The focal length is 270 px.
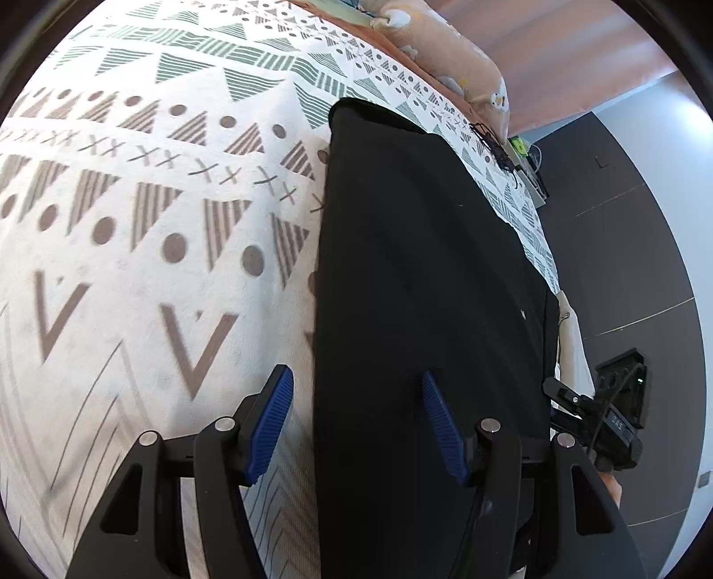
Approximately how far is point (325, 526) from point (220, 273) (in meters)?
0.134

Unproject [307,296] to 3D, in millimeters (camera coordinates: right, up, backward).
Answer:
(-27, 3, -156)

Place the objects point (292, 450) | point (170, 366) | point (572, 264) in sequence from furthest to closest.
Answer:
1. point (572, 264)
2. point (292, 450)
3. point (170, 366)

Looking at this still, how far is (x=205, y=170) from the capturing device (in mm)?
133

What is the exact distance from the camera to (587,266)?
44.80 inches

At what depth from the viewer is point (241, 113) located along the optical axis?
16.4 centimetres

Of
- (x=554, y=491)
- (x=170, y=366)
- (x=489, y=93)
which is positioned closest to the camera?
(x=554, y=491)

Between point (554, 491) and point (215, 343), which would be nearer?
point (554, 491)

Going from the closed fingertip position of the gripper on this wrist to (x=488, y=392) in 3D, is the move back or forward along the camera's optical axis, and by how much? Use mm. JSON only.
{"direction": "forward", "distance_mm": 36}

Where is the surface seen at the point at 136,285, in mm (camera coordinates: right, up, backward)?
(-101, 8, -97)

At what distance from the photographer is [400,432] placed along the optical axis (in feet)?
0.397

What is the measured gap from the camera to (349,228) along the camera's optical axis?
0.141 metres

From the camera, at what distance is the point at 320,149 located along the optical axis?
0.671ft

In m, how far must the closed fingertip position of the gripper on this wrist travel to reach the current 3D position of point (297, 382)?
0.031

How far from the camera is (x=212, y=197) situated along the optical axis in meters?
0.133

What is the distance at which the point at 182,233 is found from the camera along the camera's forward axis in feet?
0.385

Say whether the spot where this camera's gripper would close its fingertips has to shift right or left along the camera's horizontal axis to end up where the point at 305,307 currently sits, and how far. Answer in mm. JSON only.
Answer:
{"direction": "left", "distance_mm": 28}

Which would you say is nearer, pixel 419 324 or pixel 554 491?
pixel 554 491

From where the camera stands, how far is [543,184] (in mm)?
1341

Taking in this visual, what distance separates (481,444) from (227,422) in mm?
78

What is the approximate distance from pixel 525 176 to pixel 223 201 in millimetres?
1567

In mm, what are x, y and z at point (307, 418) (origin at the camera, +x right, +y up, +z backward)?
(-25, -60, -132)

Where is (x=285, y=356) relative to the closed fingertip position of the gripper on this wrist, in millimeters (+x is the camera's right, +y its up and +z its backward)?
(-35, 7, -5)

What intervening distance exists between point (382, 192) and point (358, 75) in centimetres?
31.6

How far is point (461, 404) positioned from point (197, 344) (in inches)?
4.45

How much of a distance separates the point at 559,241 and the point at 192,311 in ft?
5.901

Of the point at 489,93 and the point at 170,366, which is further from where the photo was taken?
the point at 489,93
